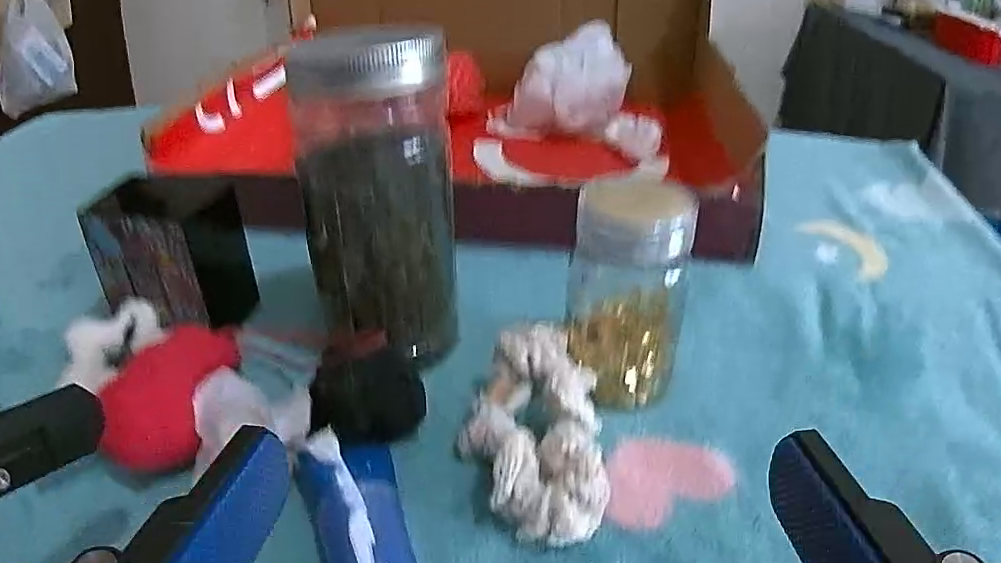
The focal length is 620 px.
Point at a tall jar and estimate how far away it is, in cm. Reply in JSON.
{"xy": [366, 95], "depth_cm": 18.1}
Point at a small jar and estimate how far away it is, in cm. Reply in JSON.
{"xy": [638, 226], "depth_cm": 19.0}
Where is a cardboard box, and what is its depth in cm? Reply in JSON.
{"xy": [499, 0], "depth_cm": 49.8}
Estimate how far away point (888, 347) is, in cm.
25.1
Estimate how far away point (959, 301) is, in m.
0.28
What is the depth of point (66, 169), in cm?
43.8
